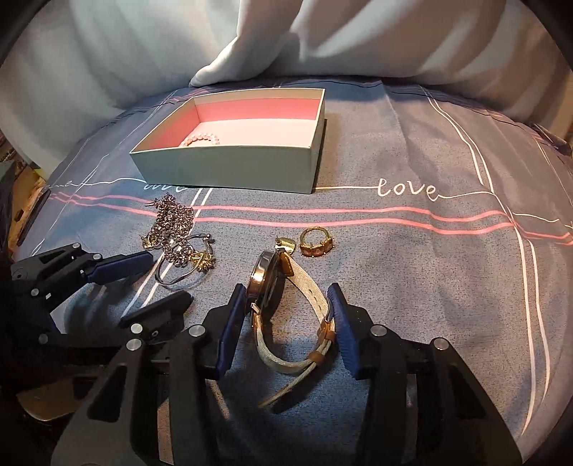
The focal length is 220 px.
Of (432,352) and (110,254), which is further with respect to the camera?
(110,254)

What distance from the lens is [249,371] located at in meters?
0.106

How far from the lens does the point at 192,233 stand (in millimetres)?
179

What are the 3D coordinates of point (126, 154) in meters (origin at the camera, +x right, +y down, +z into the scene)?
(-0.276, -0.136, 0.294)

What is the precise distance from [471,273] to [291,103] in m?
0.276

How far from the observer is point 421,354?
0.213 ft

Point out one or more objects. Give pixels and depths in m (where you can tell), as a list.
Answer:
- watch (272, 287)
- bedspread (412, 287): 0.123 m
- open box (229, 169): 0.184 m

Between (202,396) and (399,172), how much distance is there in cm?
22.0

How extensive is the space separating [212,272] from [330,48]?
0.372m

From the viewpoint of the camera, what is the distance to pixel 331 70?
323 mm

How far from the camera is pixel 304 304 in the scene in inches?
5.12

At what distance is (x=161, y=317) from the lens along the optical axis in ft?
0.359

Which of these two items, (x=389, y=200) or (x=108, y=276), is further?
(x=389, y=200)

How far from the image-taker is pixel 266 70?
14.75 inches

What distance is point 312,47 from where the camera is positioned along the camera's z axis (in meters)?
0.268

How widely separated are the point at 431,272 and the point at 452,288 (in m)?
0.020

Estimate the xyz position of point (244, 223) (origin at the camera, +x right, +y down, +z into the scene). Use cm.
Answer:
(-3.3, -0.7, 17.6)

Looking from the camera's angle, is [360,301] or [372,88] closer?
[360,301]
